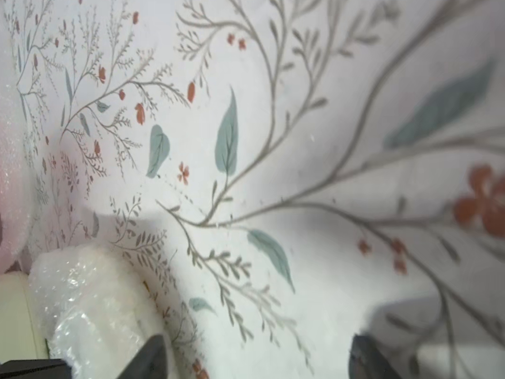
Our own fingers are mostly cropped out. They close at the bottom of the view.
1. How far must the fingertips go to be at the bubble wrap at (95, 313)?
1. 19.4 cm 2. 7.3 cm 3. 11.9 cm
3
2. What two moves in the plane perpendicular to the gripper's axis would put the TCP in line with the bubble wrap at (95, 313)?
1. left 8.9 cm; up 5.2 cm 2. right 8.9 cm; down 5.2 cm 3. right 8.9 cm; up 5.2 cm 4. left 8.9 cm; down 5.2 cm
4
